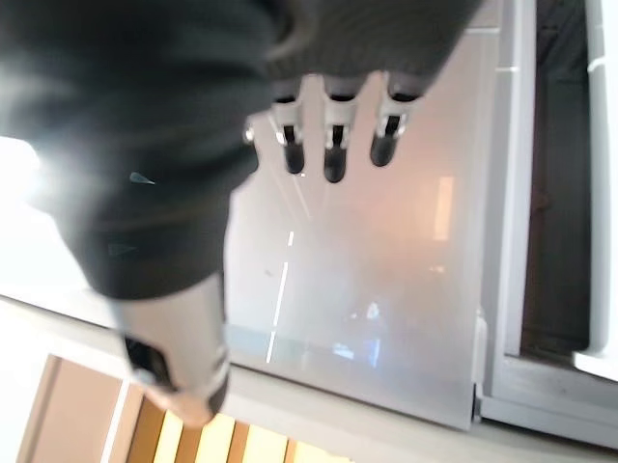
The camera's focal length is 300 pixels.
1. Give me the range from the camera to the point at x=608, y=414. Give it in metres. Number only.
0.251
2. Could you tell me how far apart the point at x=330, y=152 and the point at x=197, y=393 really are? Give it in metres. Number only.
0.144
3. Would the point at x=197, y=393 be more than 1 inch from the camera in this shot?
Yep.
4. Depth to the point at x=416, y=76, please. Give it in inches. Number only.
3.1
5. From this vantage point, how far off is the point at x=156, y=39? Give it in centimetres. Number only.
4.3
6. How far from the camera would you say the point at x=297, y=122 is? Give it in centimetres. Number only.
15.7
